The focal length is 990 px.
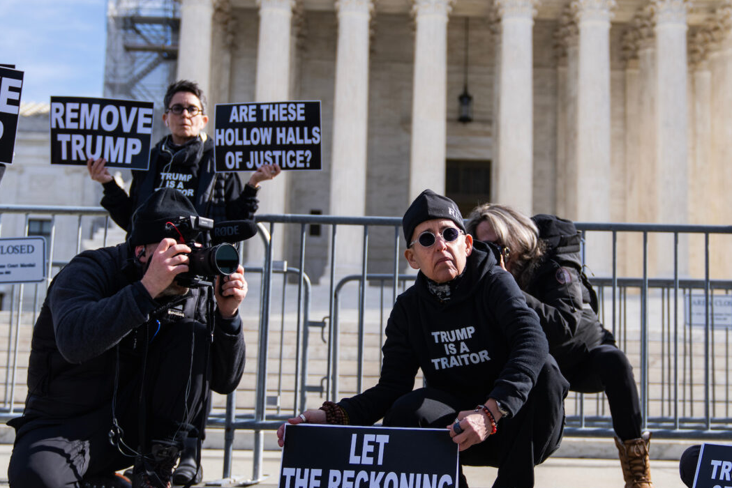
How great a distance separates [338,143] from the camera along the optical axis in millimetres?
26609

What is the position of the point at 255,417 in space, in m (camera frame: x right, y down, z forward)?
(-0.67, 1.06, 6.08)

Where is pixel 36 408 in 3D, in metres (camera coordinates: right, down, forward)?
(-1.53, 0.76, 4.72)

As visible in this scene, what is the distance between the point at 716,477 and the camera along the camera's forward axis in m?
4.03

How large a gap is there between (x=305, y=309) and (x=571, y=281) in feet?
6.77

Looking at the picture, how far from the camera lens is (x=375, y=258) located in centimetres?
2909

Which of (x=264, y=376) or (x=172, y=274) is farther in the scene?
(x=264, y=376)

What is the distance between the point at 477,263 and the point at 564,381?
64 centimetres

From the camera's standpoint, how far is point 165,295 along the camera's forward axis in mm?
4412

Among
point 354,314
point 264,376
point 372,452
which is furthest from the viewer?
point 354,314

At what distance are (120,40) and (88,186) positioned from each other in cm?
607

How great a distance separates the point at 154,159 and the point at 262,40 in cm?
2111

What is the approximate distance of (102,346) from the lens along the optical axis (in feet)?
13.7

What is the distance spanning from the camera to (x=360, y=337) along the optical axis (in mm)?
6638

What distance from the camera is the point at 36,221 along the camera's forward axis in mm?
30007

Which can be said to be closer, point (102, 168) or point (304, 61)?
point (102, 168)

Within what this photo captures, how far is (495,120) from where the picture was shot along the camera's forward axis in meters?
27.6

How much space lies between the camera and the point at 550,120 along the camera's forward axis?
31443mm

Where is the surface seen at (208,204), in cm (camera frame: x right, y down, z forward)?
(-100, -25, 637)

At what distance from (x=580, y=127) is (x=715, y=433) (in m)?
21.0

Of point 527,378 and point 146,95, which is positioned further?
point 146,95

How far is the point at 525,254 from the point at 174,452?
6.47 feet

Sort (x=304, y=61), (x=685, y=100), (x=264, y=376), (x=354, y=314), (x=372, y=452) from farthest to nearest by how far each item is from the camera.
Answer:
(x=304, y=61), (x=685, y=100), (x=354, y=314), (x=264, y=376), (x=372, y=452)
